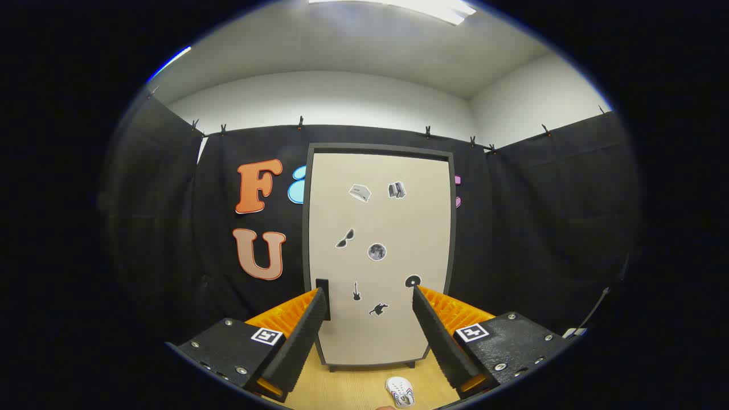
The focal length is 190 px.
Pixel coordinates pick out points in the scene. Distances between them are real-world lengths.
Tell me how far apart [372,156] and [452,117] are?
1769 millimetres

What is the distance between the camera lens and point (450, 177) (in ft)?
1.421

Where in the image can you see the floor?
[353, 390]

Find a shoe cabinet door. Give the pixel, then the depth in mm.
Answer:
[379,228], 407 mm

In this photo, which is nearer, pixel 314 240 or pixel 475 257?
pixel 314 240

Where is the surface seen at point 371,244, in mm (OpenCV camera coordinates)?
(3, 79, 403)

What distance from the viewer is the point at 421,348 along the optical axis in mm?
400

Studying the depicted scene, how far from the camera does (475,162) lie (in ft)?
3.610

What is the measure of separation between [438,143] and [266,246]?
1204mm

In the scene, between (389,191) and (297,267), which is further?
(297,267)

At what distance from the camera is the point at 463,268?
1.017 metres

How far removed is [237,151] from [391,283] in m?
1.086

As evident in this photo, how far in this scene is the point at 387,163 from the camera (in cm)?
42.1

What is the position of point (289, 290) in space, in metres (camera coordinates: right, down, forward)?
(-0.396, 0.441, 0.789)

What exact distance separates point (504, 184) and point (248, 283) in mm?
1695

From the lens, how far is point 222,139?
813 millimetres

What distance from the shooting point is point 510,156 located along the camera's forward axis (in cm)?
94.5

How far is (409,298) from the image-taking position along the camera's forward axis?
0.403m

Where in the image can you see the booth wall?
(541,228)

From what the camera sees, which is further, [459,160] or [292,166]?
[459,160]

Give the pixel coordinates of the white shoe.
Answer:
[400,392]
